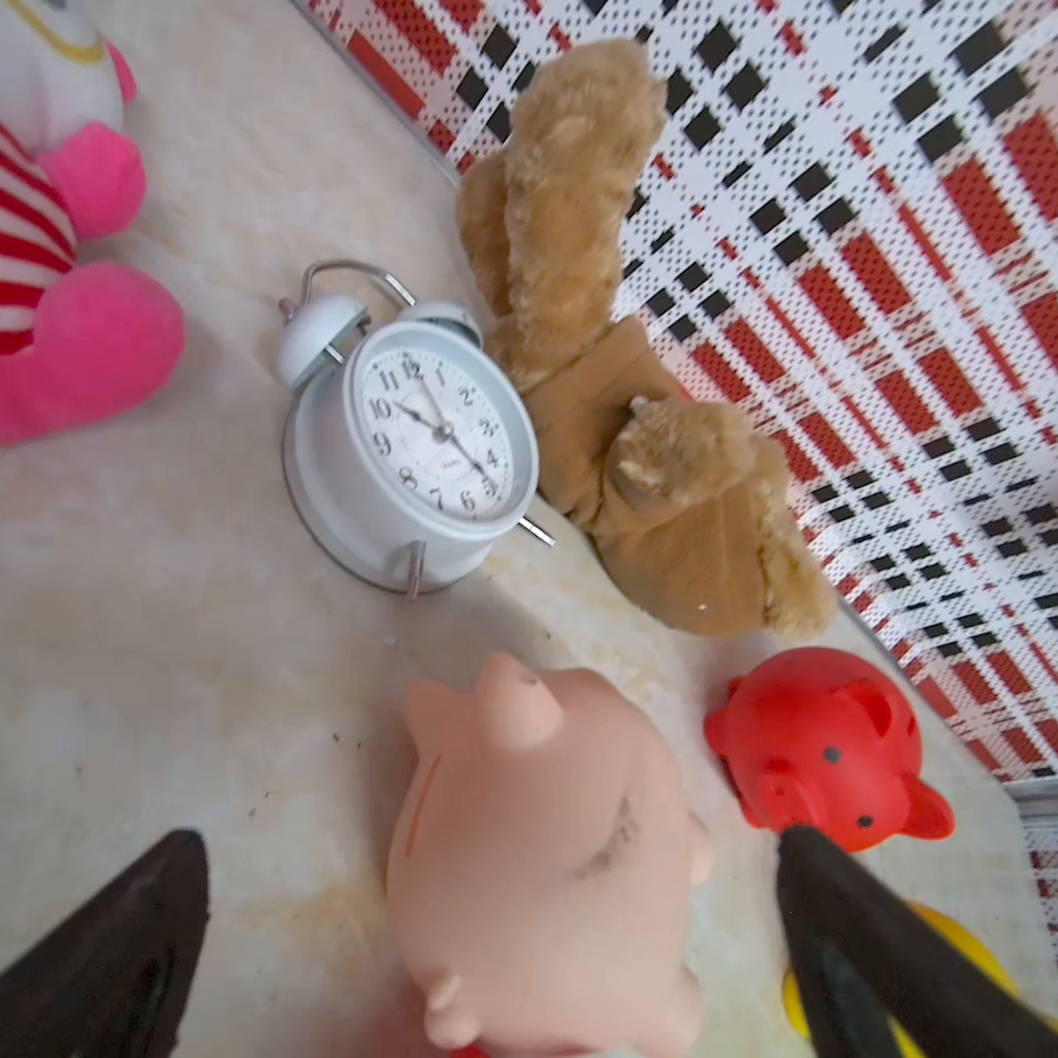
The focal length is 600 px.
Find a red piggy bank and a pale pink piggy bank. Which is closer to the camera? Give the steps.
Red piggy bank: at (811, 733), depth ≈ 32.6 cm
Pale pink piggy bank: at (553, 853), depth ≈ 17.4 cm
Depths: 17.4 < 32.6
Closer: pale pink piggy bank
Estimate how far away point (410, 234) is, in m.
0.392
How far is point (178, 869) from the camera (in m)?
0.087
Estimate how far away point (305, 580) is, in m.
0.256
